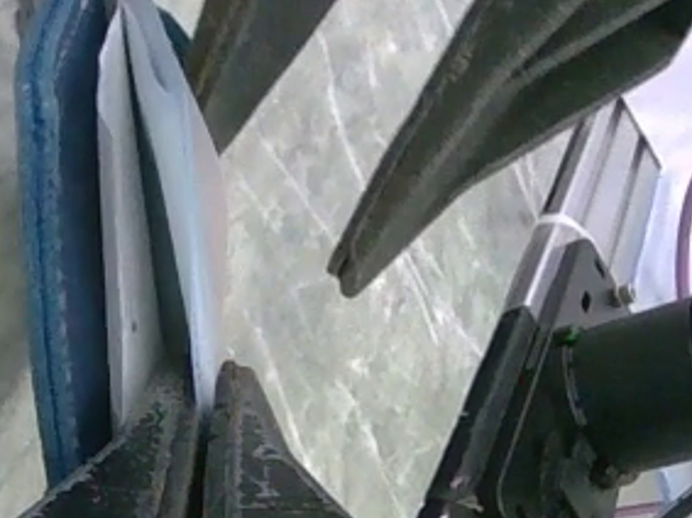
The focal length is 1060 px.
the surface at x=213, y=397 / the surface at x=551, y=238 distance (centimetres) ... 40.2
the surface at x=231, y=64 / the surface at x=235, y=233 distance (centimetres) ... 15.4
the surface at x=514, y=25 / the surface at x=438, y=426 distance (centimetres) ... 24.4
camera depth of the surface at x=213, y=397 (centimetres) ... 12.5
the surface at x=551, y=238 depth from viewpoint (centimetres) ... 51.0
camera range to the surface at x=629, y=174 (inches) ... 25.6
